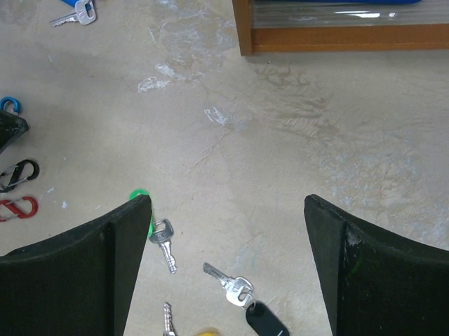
(1) If the robot moves its gripper to the left, does the gripper head away from the silver key located at column 161, row 237?
Solution: no
(2) which direction should the gripper slide sideways so it gets closer to the black tag located at column 261, row 318?
Solution: right
(3) For reaching the silver key located at column 161, row 237, does the black tag located at column 261, row 318 go up or down in the picture?
Solution: up
